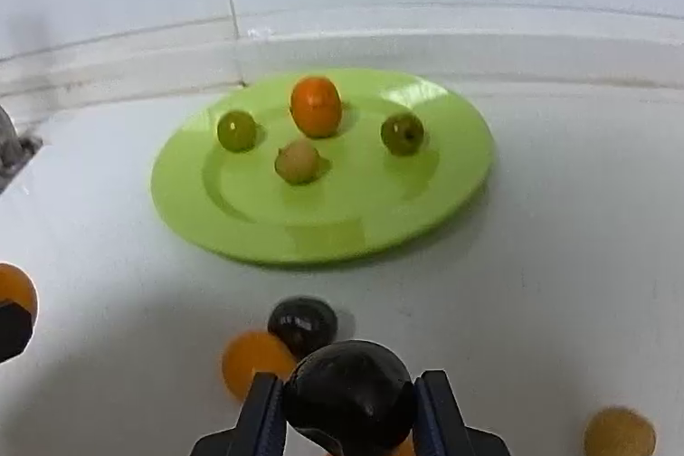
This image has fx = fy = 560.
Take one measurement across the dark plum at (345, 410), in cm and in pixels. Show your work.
Actual size ~ 2.6 cm
Edges: (320, 446), (389, 350)
Size in the image = sqrt((389 - 320)**2 + (446 - 350)**2) = 118 px
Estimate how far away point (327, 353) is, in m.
0.119
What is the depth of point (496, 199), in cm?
32.8
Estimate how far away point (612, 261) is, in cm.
27.8
